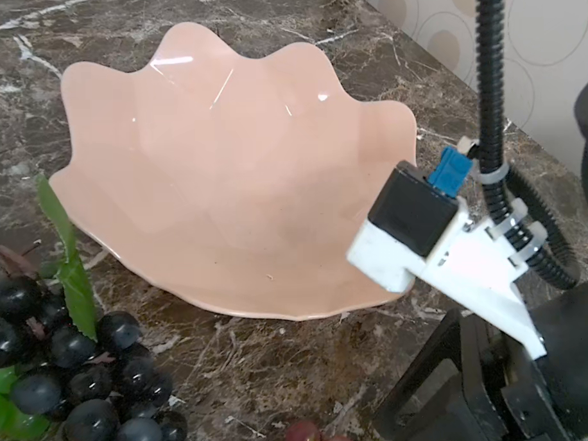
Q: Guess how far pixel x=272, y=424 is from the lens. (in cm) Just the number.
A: 24.7
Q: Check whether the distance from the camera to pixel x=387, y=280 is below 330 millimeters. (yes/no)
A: Yes
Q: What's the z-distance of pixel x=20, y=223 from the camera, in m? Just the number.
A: 0.304
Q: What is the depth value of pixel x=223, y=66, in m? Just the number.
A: 0.367
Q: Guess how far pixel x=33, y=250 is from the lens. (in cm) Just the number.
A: 29.3
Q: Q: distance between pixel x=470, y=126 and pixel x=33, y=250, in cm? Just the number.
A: 43.8
